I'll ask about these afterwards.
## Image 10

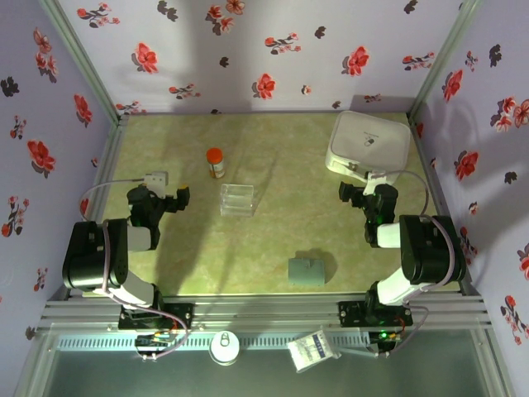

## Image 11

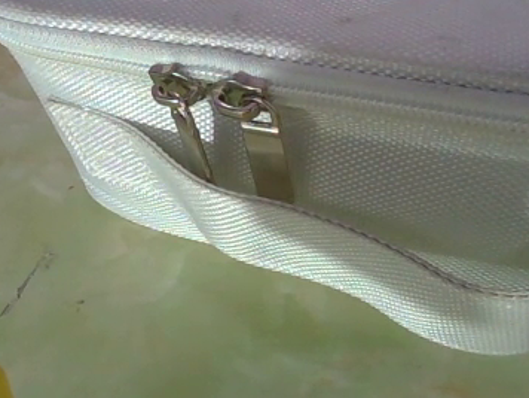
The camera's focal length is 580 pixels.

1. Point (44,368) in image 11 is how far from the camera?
18 centimeters.
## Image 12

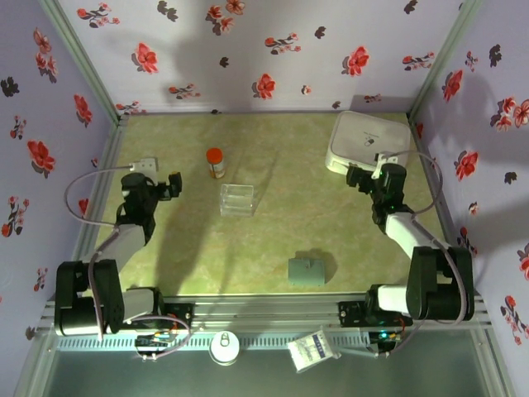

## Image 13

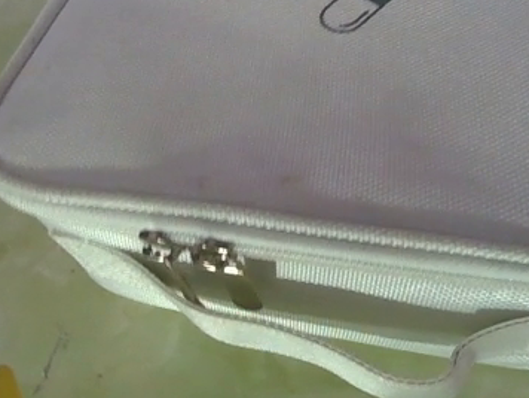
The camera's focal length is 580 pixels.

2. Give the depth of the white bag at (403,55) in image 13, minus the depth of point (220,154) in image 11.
5 centimeters.
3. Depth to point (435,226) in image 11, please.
13 centimeters.
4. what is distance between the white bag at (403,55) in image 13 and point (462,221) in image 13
7 centimeters.
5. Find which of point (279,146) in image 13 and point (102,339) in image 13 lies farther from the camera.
Point (102,339) in image 13.
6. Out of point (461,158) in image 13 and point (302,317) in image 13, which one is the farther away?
Point (302,317) in image 13.
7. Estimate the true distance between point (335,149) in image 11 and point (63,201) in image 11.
14 centimeters.
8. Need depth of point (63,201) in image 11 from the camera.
23 centimeters.
